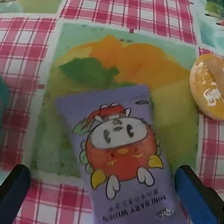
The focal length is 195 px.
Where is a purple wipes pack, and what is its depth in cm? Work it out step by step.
Position in the image: (121, 165)
Endpoints: (81, 176), (165, 158)
Size in pixels = √((165 − 81)² + (176 − 158)²) = 86 px
Actual size ≈ 4.9 cm
Depth = focal length × actual size ÷ size in pixels = 195 × 4.9 ÷ 86 = 11.1 cm
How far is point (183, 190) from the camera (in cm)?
9.7
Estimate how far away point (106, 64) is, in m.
0.137
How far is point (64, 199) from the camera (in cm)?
11.2
